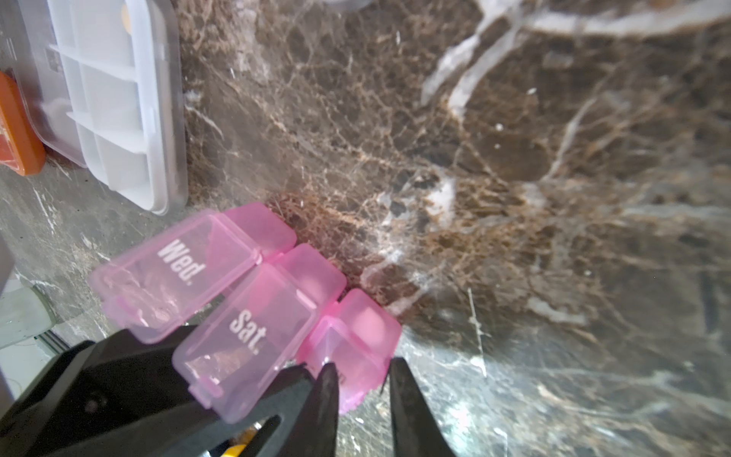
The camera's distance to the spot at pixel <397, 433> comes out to 8cm.
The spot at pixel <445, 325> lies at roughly 10cm from the camera.
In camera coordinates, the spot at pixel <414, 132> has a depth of 8cm.
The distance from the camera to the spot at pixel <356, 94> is 8cm.
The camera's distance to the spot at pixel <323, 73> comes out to 9cm.
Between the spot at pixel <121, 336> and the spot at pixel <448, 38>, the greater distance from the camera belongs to the spot at pixel <121, 336>.
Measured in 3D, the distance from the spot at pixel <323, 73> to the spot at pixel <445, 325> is 10cm.
